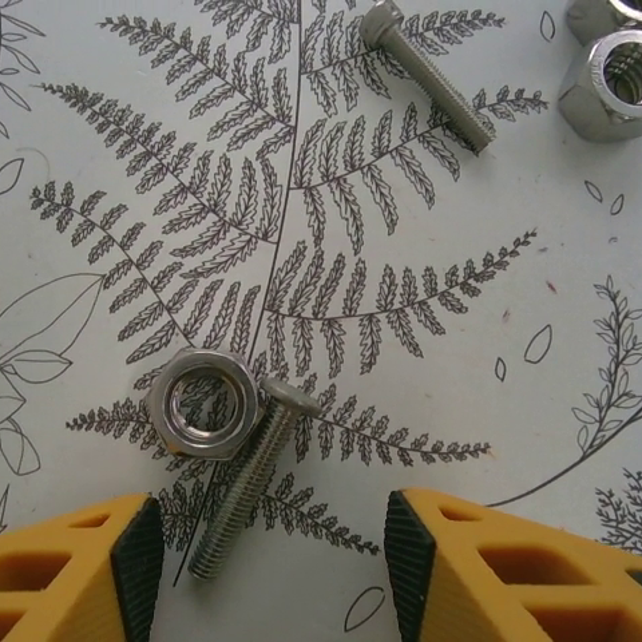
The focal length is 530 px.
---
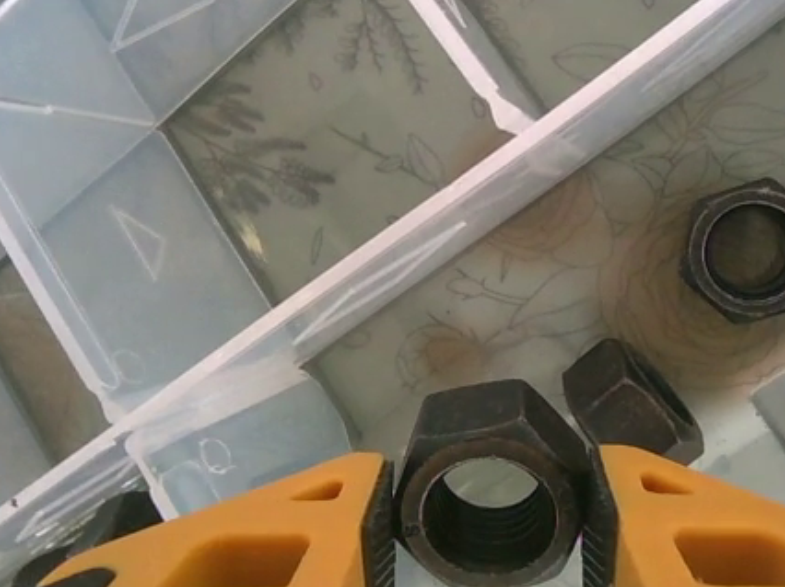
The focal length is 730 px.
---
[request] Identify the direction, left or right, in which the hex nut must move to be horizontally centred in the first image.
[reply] right
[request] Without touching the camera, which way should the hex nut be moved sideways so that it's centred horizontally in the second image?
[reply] left
